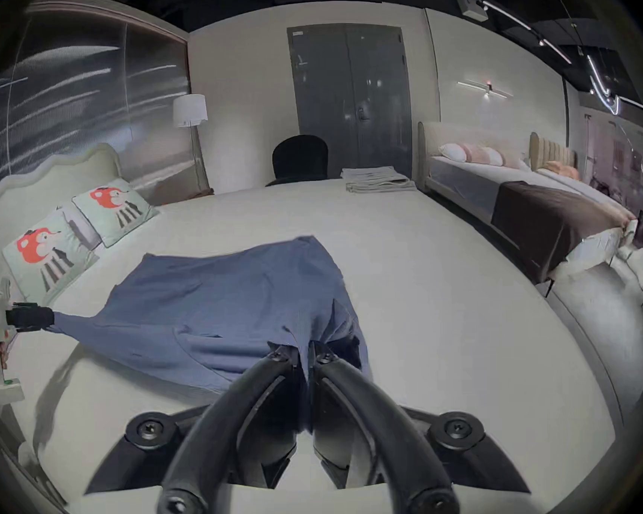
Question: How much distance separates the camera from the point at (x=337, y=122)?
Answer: about 225.7 cm

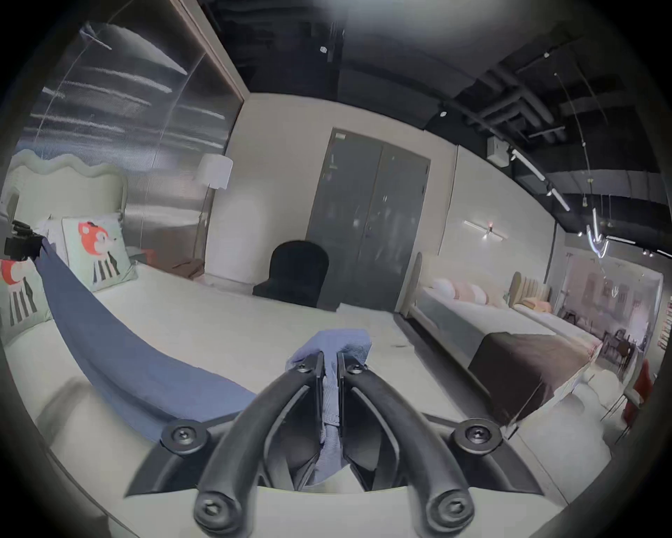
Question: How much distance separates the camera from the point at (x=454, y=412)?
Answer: about 42.9 cm

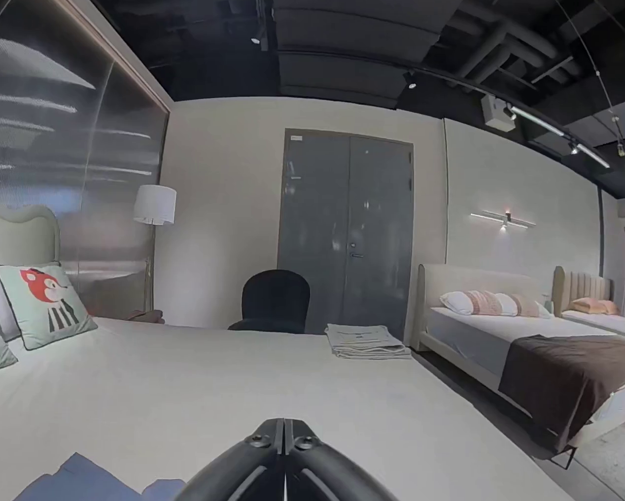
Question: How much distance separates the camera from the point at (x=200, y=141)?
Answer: about 283.9 cm

